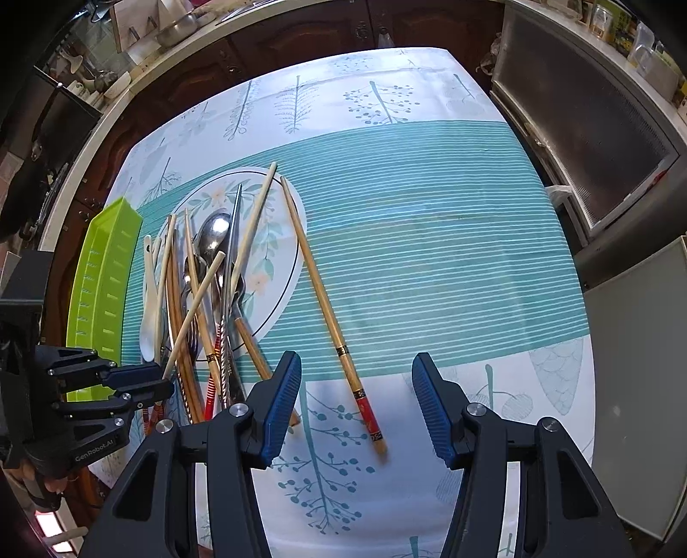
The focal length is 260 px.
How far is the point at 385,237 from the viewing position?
7.58 inches

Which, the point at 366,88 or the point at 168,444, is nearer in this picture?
the point at 168,444

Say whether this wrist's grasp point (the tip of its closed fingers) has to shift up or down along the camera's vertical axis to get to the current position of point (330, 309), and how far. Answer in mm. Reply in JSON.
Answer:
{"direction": "up", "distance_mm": 27}

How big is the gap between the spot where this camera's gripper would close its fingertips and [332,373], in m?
0.049

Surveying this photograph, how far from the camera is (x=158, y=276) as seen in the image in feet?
0.742

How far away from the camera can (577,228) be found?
416 mm

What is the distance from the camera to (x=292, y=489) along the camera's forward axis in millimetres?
154

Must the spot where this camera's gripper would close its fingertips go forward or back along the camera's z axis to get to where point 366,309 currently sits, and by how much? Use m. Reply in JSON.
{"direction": "forward", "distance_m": 0.052}

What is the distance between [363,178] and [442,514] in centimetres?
27.2

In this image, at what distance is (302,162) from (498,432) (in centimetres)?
25.4

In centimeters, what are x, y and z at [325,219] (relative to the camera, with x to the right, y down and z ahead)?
(-2.4, -6.1, 20.5)

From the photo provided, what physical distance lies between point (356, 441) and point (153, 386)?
6.22 inches

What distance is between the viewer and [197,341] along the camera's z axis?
19.5 cm

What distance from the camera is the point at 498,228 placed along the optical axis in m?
0.180

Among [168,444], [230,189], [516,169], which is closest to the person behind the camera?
[168,444]

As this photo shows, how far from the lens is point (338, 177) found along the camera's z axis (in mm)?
216

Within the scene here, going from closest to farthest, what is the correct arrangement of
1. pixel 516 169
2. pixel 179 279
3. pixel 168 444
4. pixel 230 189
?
pixel 168 444 → pixel 516 169 → pixel 179 279 → pixel 230 189

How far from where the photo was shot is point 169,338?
202 mm

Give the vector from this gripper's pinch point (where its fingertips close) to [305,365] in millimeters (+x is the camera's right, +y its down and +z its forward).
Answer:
(-35, 12, 48)

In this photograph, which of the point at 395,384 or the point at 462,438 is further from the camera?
the point at 395,384

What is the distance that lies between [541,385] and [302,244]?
0.206 metres

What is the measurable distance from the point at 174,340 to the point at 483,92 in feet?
1.413

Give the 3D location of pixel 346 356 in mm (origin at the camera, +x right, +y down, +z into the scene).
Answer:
(-5, 40, 170)

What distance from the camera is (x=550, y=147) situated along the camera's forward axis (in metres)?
0.413

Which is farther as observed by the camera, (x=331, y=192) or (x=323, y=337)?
(x=331, y=192)

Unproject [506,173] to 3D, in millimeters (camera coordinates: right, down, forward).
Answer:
(136, -110, 192)

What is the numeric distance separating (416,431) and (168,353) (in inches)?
8.70
